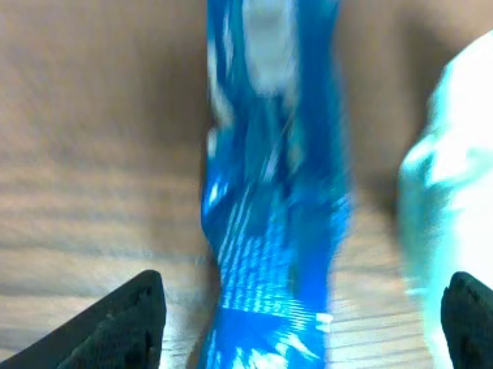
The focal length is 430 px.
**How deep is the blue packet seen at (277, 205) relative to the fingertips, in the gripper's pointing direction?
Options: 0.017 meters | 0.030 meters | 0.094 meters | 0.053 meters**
0.053 meters

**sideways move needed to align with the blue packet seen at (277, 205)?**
Left: 0.008 meters.

